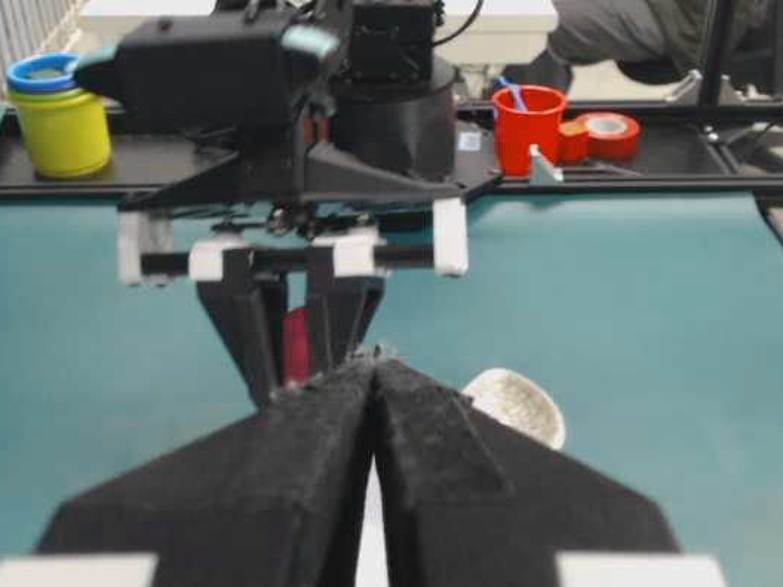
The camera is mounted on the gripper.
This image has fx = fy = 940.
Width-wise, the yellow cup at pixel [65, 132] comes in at 7.0 cm.
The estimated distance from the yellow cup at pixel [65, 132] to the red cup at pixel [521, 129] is 37.6 cm.
